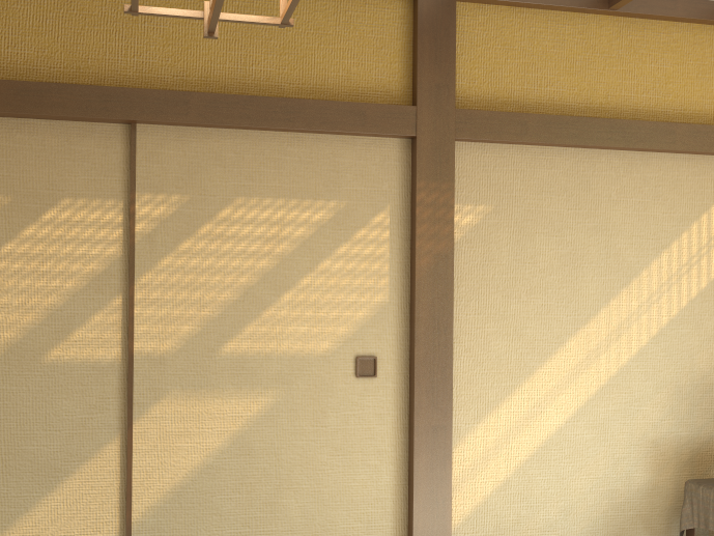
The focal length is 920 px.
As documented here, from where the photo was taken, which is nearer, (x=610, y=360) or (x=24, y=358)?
(x=24, y=358)

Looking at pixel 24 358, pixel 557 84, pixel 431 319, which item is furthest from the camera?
pixel 557 84

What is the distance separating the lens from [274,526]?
163 inches

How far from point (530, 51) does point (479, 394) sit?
169 cm

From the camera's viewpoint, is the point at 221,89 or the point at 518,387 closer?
the point at 221,89

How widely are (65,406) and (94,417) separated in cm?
13

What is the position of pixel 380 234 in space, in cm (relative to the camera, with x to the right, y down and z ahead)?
(11, -15, 433)

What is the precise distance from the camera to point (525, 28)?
4.55 metres

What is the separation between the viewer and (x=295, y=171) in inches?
167

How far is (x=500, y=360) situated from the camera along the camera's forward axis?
175 inches

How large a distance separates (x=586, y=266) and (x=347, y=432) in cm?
144

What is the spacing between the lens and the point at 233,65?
4.20 meters

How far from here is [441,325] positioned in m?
4.30

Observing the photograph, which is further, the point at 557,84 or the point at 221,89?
the point at 557,84

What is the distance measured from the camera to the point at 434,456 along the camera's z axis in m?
4.26

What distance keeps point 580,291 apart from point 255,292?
5.29 feet

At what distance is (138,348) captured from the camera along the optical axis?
405 cm

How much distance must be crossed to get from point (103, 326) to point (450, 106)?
1885mm

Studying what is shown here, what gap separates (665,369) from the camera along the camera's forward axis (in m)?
4.65

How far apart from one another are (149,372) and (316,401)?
0.77 m

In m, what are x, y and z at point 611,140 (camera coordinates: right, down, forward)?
(1.25, -0.62, 4.55)

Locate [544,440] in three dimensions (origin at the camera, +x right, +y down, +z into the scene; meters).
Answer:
(0.92, 0.84, 4.47)

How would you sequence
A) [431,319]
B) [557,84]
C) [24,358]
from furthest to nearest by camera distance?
[557,84] > [431,319] > [24,358]
